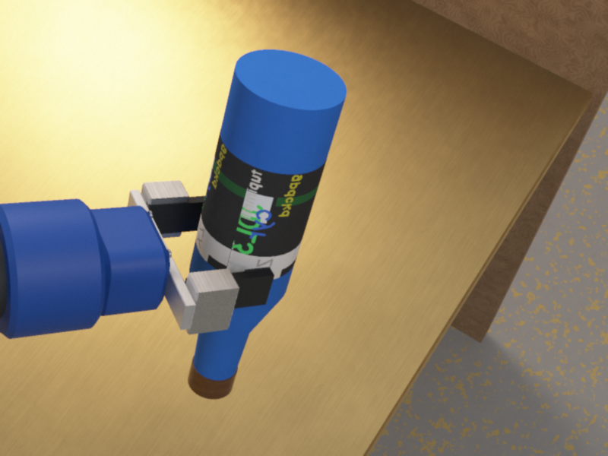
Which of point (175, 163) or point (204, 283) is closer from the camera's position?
point (204, 283)

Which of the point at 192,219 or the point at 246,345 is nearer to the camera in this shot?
the point at 192,219

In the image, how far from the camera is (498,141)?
3.206ft

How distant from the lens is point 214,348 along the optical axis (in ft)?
2.048

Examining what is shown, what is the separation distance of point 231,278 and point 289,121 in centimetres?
9.5

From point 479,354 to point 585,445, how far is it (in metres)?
0.212

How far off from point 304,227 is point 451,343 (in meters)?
1.097

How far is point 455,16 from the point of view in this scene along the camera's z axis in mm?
1033

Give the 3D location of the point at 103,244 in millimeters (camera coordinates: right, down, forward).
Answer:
(-106, 9, 534)

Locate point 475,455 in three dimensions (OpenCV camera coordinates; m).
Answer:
(0.262, 0.348, 1.546)

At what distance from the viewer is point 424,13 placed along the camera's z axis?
3.430 feet

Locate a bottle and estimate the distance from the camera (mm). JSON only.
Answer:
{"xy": [261, 190], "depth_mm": 534}

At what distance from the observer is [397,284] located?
0.908m

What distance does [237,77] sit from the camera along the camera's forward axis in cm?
51.5

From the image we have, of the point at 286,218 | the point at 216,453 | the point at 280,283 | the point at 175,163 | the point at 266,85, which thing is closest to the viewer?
the point at 266,85

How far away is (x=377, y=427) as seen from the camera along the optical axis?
849mm

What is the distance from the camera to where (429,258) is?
0.920 m

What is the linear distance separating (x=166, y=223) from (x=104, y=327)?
31.2 cm
